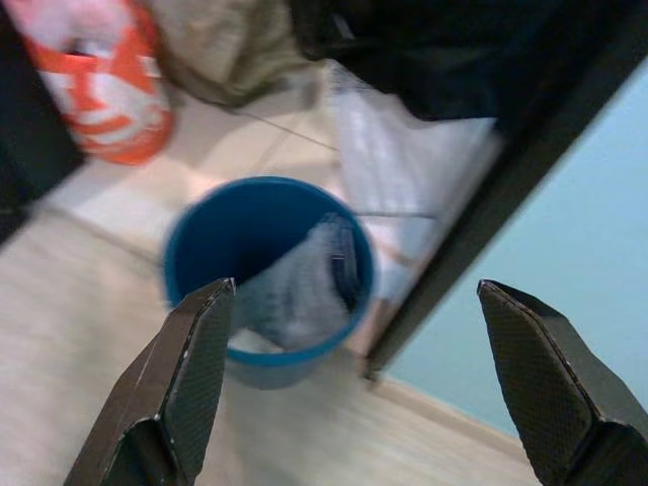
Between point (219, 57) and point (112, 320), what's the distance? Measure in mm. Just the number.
609
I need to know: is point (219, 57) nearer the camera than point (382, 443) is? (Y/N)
N
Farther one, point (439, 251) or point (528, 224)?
point (439, 251)
